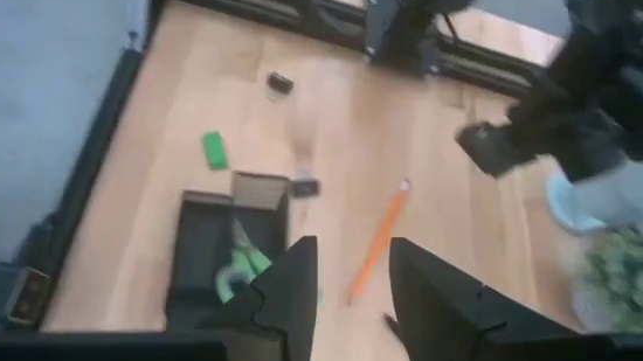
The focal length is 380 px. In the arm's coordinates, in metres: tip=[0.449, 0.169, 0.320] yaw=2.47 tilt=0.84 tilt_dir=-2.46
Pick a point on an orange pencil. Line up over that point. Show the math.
Orange pencil: at (380, 241)
Going straight down, the gripper lands at: (261, 345)
Offset right in the image ≈ 0.140 m
Offset up in the image ≈ 0.125 m
Image right, in the arm's axes = (cos(yaw), sin(yaw)) = (cos(2.47), sin(2.47)) = (-0.783, 0.622)
Image up, in the arm's axes = (-sin(yaw), cos(yaw)) = (-0.622, -0.783)
Move = offset right · image right + offset up · image up = 0.140 · (-0.783, 0.622) + 0.125 · (-0.622, -0.783) = (-0.187, -0.011) m
New position = tip + move = (0.449, 0.169) + (-0.187, -0.011) = (0.262, 0.158) m
Distance to move = √((-0.187)² + (-0.011)²) = 0.187 m
Lined up before moving (within 0.02 m)? 0.187 ≥ 0.02, so no
